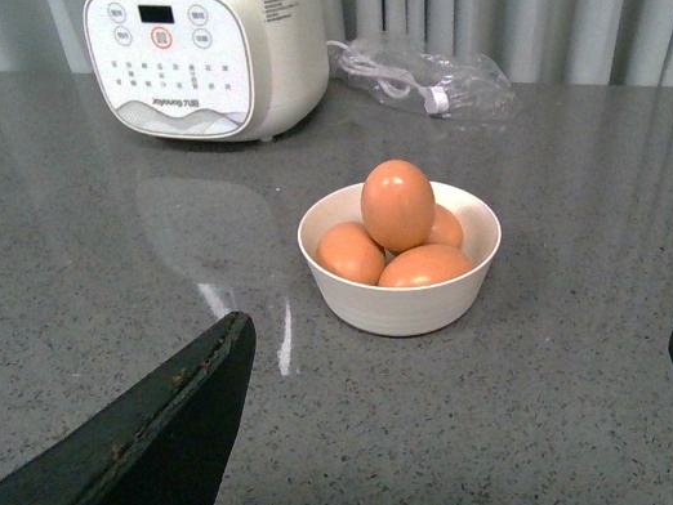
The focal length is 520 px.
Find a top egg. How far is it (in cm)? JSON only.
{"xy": [397, 192], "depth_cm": 28.7}
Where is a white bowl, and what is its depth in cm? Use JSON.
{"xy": [371, 308], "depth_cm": 27.5}
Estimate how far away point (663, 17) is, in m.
0.672
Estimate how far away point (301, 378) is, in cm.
26.8
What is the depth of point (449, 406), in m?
0.253
